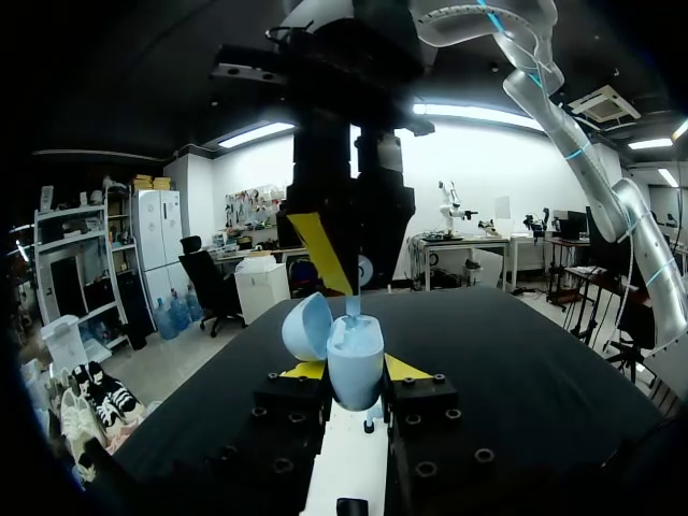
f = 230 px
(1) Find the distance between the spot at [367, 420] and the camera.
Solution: Roughly 19.4 centimetres.
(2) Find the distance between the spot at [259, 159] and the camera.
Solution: Roughly 304.6 centimetres.
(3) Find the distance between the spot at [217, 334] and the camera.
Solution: Roughly 207.9 centimetres.
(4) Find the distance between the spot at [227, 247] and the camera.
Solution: Roughly 291.5 centimetres.
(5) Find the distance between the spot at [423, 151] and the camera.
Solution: Roughly 278.9 centimetres.
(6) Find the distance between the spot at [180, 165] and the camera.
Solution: Roughly 251.2 centimetres.
